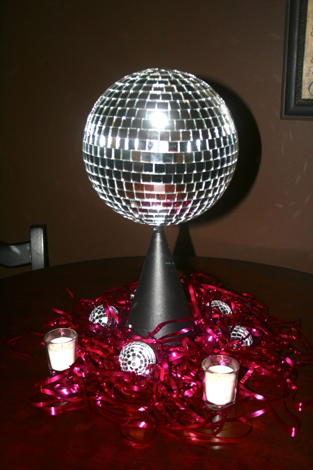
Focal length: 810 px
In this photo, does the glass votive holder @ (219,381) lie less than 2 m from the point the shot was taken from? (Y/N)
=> Y.
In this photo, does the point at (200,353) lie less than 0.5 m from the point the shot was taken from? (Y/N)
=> N.
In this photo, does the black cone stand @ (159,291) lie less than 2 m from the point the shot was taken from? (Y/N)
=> Y.
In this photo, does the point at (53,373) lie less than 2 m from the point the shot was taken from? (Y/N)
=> Y.
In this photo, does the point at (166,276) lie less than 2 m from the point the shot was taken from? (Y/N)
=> Y.
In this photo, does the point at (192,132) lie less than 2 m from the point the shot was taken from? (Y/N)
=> Y.
